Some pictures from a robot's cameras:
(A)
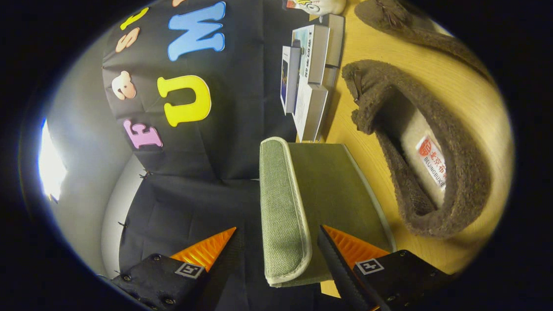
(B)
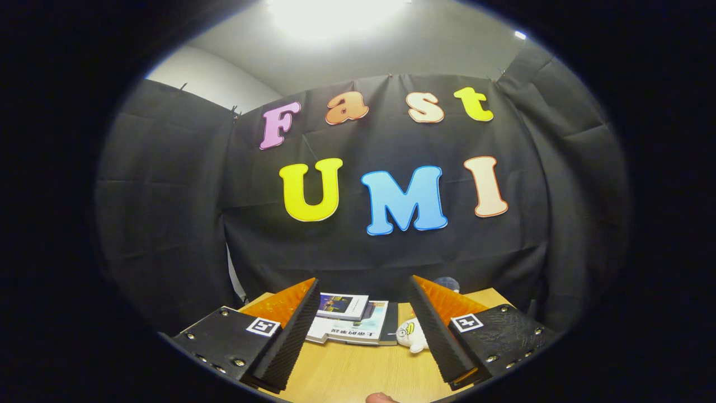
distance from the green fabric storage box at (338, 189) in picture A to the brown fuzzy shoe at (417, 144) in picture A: 13 centimeters
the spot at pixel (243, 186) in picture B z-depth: 92 centimeters
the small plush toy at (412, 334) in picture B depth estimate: 37 centimeters
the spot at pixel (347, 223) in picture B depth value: 82 centimeters
